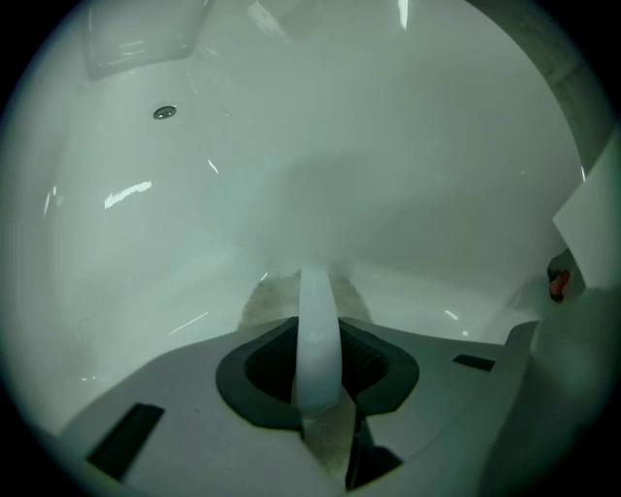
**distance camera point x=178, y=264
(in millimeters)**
around 192 millimeters

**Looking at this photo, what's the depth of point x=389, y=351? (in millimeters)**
around 55 millimeters

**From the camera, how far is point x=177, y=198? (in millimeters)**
around 202 millimeters

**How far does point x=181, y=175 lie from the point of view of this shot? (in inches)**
around 8 inches

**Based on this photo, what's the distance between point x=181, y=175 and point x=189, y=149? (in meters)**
around 0.07 meters

